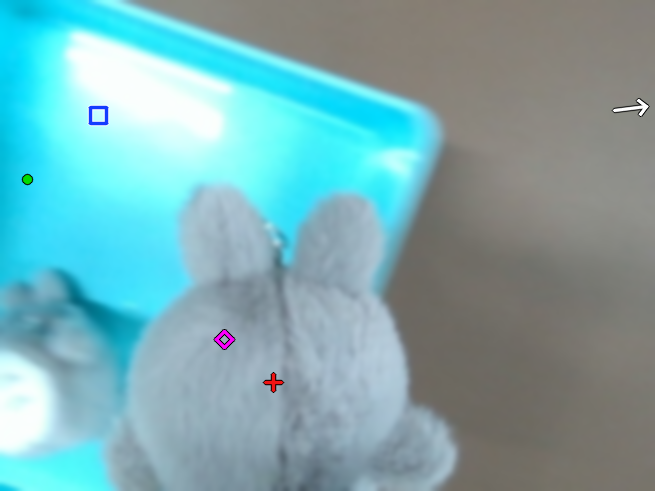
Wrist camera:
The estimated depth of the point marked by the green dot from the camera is 334 mm.
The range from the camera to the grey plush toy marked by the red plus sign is 114 mm.
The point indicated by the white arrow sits 336 mm from the camera.
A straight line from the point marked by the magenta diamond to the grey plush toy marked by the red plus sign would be 14 mm long.
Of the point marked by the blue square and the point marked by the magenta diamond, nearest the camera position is the point marked by the magenta diamond.
